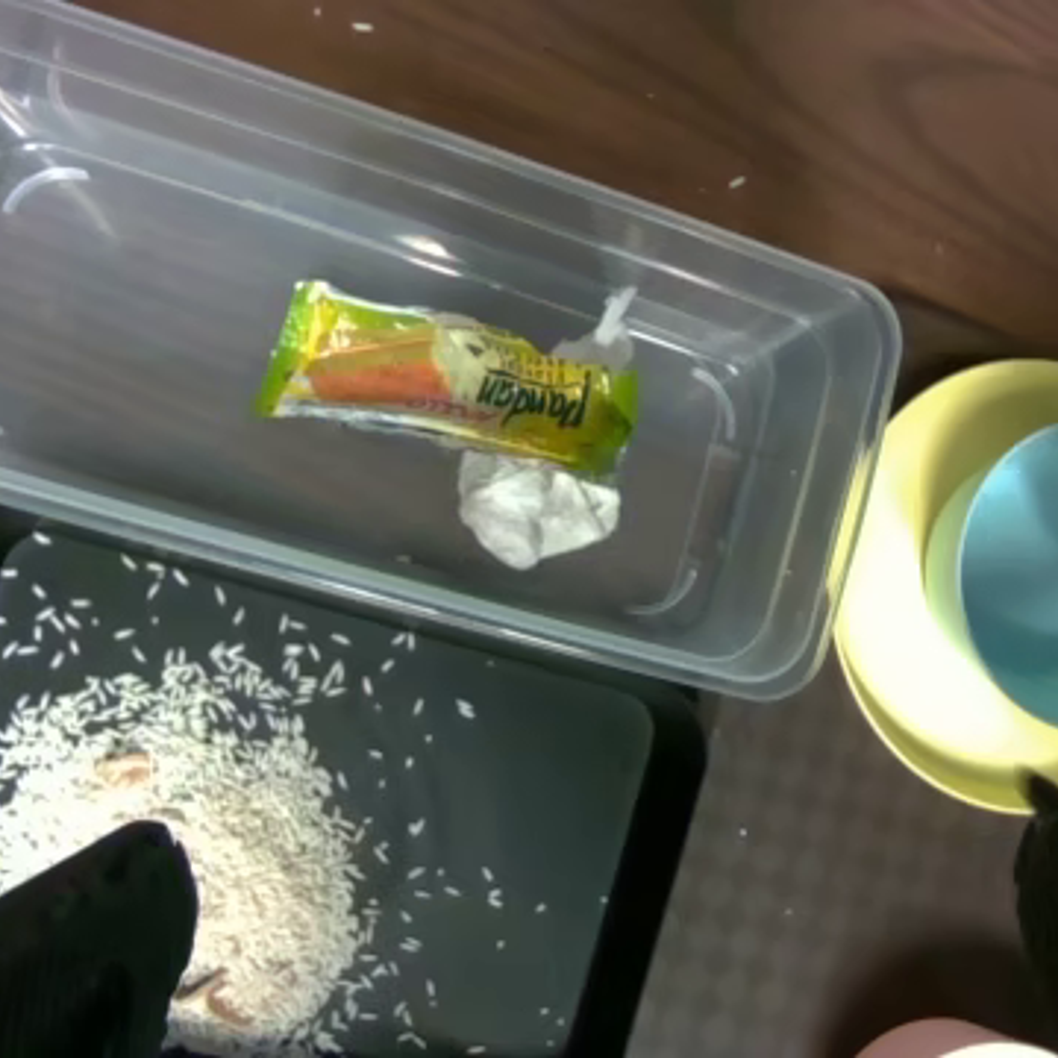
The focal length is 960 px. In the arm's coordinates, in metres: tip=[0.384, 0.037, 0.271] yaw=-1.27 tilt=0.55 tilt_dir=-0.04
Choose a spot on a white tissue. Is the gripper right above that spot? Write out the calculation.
White tissue: at (536, 512)
Spot straight below the gripper: (448, 662)
Error right in the image ≈ 0.028 m
Error up in the image ≈ 0.055 m
Image right, in the arm's axes = (cos(yaw), sin(yaw)) = (cos(-1.27), sin(-1.27)) = (0.296, -0.955)
Image up, in the arm's axes = (-sin(yaw), cos(yaw)) = (0.955, 0.296)
Move = error right × image right + error up × image up = 0.028 × (0.296, -0.955) + 0.055 × (0.955, 0.296) = (0.061, -0.010) m
Goal = tip + move = (0.384, 0.037) + (0.061, -0.010) = (0.445, 0.027) m
Distance to move = √(0.061² + (-0.010)²) = 0.062 m
Lined up (within 0.02 m)? 0.062 ≥ 0.02, so no
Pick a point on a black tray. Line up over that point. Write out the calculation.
Black tray: at (553, 789)
Spot straight below the gripper: (448, 662)
Error right in the image ≈ 0.042 m
Error up in the image ≈ -0.050 m
Image right, in the arm's axes = (cos(yaw), sin(yaw)) = (cos(-1.27), sin(-1.27)) = (0.296, -0.955)
Image up, in the arm's axes = (-sin(yaw), cos(yaw)) = (0.955, 0.296)
Move = error right × image right + error up × image up = 0.042 × (0.296, -0.955) + (-0.050) × (0.955, 0.296) = (-0.035, -0.055) m
Goal = tip + move = (0.384, 0.037) + (-0.035, -0.055) = (0.349, -0.018) m
Distance to move = √((-0.035)² + (-0.055)²) = 0.065 m
Lined up before the move (within 0.02 m)? 0.065 ≥ 0.02, so no
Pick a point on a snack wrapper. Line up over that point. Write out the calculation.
Snack wrapper: at (398, 368)
Spot straight below the gripper: (448, 662)
Error right in the image ≈ -0.022 m
Error up in the image ≈ 0.106 m
Image right, in the arm's axes = (cos(yaw), sin(yaw)) = (cos(-1.27), sin(-1.27)) = (0.296, -0.955)
Image up, in the arm's axes = (-sin(yaw), cos(yaw)) = (0.955, 0.296)
Move = error right × image right + error up × image up = -0.022 × (0.296, -0.955) + 0.106 × (0.955, 0.296) = (0.095, 0.052) m
Goal = tip + move = (0.384, 0.037) + (0.095, 0.052) = (0.479, 0.089) m
Distance to move = √(0.095² + 0.052²) = 0.108 m
Lined up before the move (within 0.02 m)? 0.108 ≥ 0.02, so no
